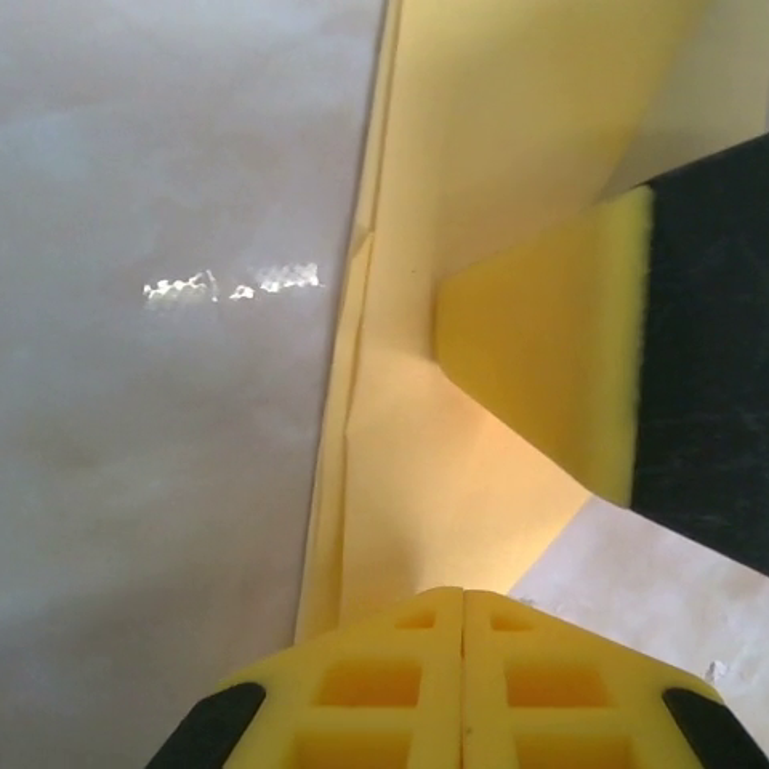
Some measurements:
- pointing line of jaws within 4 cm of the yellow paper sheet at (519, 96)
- no
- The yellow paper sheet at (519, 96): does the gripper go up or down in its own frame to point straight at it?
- up
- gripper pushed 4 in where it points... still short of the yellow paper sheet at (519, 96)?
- no
